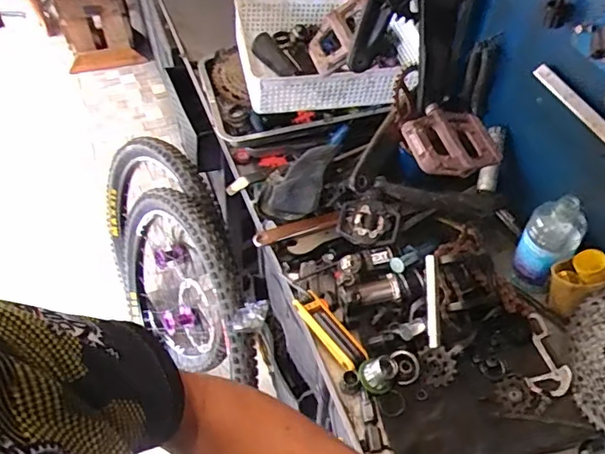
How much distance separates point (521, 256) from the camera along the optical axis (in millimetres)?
772

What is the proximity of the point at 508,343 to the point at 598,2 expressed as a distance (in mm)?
455

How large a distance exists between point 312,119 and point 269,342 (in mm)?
462

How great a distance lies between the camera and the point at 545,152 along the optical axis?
79.5 centimetres

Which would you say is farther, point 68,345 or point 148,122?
point 148,122

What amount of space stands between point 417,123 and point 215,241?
59.4 cm

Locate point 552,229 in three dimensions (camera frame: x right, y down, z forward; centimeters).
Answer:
(35.2, 0.3, 73.0)

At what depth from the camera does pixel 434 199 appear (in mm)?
826

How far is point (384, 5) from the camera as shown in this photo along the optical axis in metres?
0.57

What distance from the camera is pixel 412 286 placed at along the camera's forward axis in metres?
0.77

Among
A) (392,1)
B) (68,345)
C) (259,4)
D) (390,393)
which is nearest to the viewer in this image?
(68,345)

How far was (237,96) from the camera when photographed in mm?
979

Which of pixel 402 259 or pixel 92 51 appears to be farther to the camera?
pixel 92 51

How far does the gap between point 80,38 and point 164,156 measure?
1.43 metres

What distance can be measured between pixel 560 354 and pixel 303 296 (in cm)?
37.1

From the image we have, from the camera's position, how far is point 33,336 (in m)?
0.31

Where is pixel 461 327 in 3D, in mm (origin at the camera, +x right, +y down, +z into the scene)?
(228, 144, 743)

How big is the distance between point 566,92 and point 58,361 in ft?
2.27

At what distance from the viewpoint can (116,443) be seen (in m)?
0.33

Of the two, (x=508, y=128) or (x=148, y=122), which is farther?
(x=148, y=122)

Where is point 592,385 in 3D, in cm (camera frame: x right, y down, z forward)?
(37.3, 20.4, 66.7)

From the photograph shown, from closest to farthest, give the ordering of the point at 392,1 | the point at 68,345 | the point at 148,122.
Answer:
the point at 68,345
the point at 392,1
the point at 148,122

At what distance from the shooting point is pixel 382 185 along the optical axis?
0.82 metres
